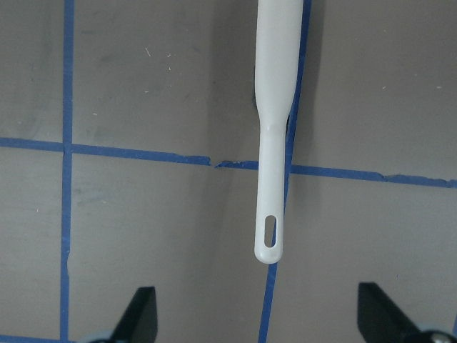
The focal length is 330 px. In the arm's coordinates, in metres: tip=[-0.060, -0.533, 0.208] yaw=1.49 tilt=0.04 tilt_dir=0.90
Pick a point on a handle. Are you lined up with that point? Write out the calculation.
Handle: at (270, 187)
Spot straight below the gripper: (236, 201)
Gap right in the picture ~ 0.027 m
Gap up in the picture ~ 0.027 m
Picture right, in the arm's axes = (cos(yaw), sin(yaw)) = (cos(1.49), sin(1.49)) = (0.081, 0.997)
Picture up, in the arm's axes = (-sin(yaw), cos(yaw)) = (-0.997, 0.081)
Move = gap right * picture right + gap up * picture up = 0.027 * (0.081, 0.997) + 0.027 * (-0.997, 0.081) = (-0.025, 0.029) m
Goal = tip + move = (-0.060, -0.533) + (-0.025, 0.029) = (-0.085, -0.504) m
Distance to move = sqrt((-0.025)**2 + 0.029**2) = 0.038 m
Lined up (within 0.02 m)? 0.038 >= 0.02, so no
